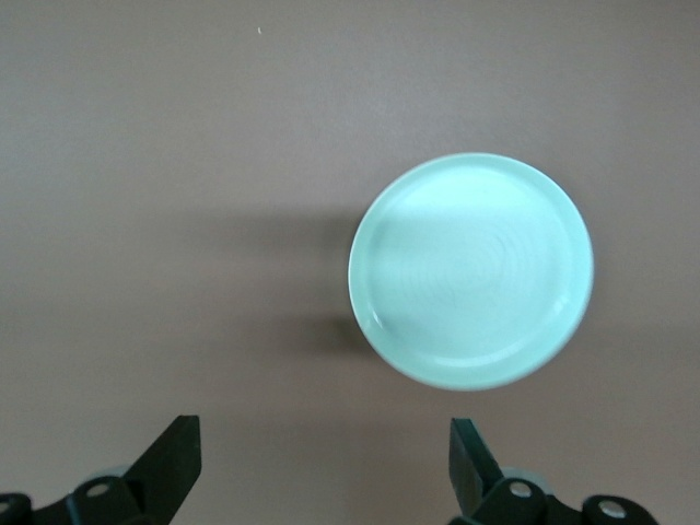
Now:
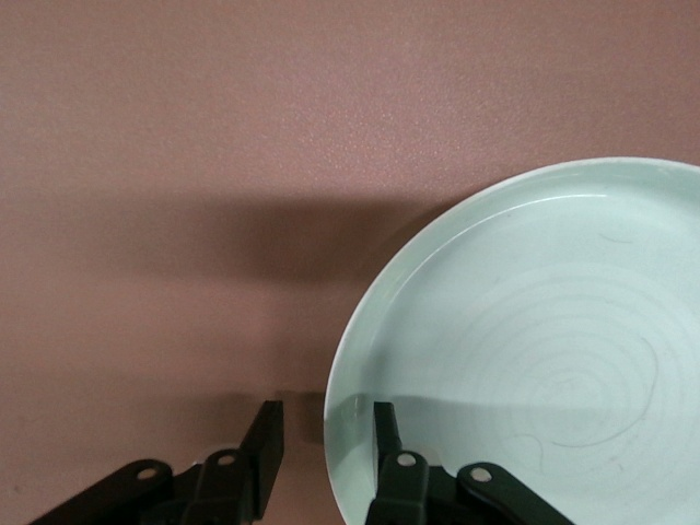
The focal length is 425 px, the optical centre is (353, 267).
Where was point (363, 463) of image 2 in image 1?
[367, 301]
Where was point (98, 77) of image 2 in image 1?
[241, 126]
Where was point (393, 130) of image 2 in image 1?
[374, 144]
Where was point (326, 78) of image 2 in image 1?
[343, 122]
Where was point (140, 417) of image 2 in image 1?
[259, 287]
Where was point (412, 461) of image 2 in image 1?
on the gripper
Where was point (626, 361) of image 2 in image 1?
[490, 247]
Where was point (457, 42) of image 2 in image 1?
[401, 103]
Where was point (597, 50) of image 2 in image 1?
[464, 104]
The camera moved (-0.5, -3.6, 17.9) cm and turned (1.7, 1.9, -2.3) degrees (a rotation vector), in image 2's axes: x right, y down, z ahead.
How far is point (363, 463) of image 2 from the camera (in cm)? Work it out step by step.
Same point in image 1: (367, 301)
Lens distortion: small
Without the rotation = (367, 301) rotated by (-1.7, -1.9, 2.3) degrees = (351, 314)
Parallax in y = 314 - 463 = -149 px
Pixels from centre = 314 - 267 = 47 px
Depth = (focal length * move down - pixels from centre * move ahead) / parallax = (425 * (-3.6) - 47 * 17.9) / (-149) = (-1530 - 841.3) / (-149) = -2371.3 / (-149) = 15.9 cm
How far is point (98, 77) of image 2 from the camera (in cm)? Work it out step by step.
Same point in image 1: (241, 126)
Lens distortion: small
Without the rotation = (241, 126) rotated by (-1.7, -1.9, 2.3) degrees = (232, 134)
Parallax in x = 232 - 98 = 134 px
Pixels from centre = 232 - 353 = -121 px
Depth = (focal length * move right - pixels from centre * move ahead) / parallax = (425 * (-0.5) - (-121) * 17.9) / 134 = (-212.5 - (-2165.9)) / 134 = 1953.4 / 134 = 14.6 cm
